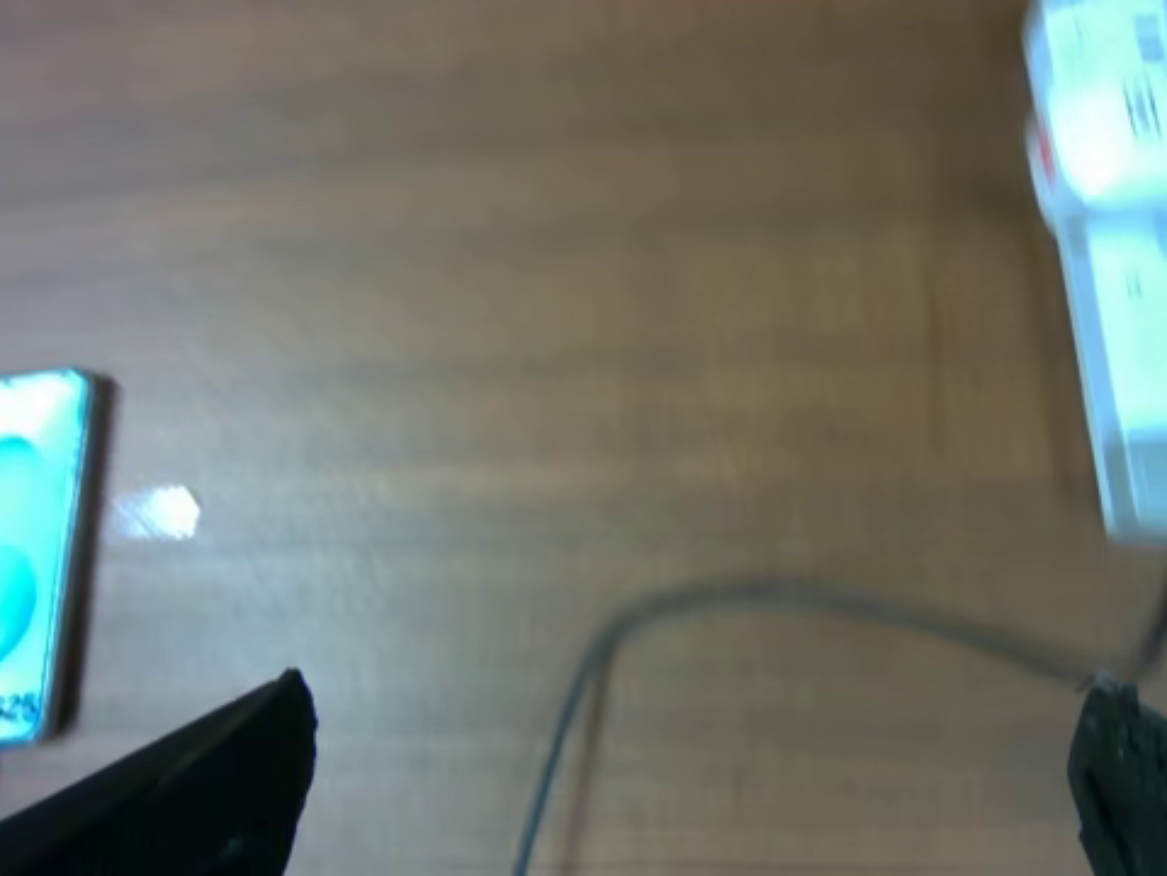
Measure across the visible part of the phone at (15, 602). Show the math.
True size ≈ 14.6 cm
Edges: (15, 375), (15, 743)
Apparent size = 743 - 375 = 368 px
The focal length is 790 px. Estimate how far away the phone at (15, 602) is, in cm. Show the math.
Depth = focal length · true size / apparent size = 790 · 14.6 / 368 = 31.3 cm
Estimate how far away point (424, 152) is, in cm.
34.2
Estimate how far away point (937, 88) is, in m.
0.32
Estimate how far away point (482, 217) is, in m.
0.33
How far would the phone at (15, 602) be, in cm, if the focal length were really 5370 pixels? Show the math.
Depth = focal length · true size / apparent size = 5370 · 14.6 / 368 = 213.0 cm
